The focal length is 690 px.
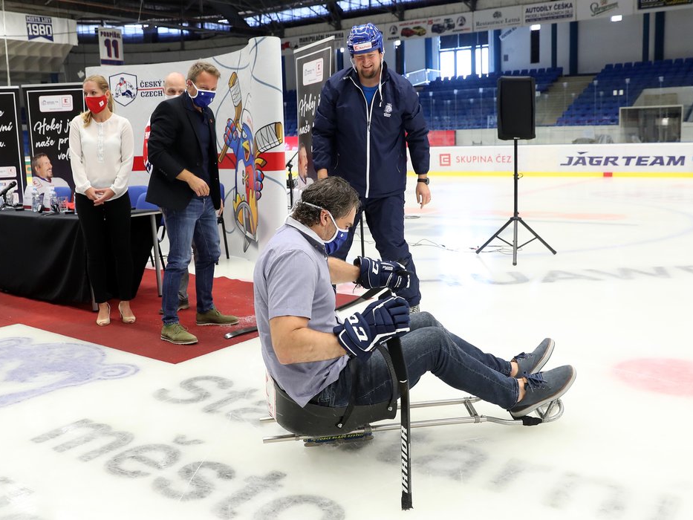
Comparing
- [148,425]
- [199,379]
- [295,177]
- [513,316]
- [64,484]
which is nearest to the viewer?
[64,484]

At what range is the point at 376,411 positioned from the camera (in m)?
2.11

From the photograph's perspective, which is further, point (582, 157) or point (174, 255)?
point (582, 157)

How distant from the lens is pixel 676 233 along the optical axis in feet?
22.5

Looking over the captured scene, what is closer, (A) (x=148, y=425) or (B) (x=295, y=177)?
(A) (x=148, y=425)

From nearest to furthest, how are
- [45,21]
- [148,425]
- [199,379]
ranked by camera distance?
[148,425] < [199,379] < [45,21]

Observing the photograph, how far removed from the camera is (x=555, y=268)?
5.42m

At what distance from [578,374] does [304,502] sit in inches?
61.8

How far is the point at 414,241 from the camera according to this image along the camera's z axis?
7.07m

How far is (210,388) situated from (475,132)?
13036mm

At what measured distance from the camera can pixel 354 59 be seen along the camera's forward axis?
144 inches

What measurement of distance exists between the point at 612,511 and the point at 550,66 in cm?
2226

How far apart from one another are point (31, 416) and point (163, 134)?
152 cm

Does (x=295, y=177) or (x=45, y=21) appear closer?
(x=295, y=177)

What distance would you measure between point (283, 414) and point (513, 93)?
4.42 m

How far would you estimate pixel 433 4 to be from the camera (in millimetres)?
21677

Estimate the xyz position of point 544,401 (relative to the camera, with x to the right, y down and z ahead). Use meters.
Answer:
(0.69, 0.50, 2.41)

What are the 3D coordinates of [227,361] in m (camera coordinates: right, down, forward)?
(-0.58, 0.50, 3.37)

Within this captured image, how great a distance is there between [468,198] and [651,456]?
8.85m

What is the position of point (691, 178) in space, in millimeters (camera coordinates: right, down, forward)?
(6472, -1527, 12905)

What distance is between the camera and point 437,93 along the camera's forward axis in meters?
15.6

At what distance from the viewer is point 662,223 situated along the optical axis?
756cm

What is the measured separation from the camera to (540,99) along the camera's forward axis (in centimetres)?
1511
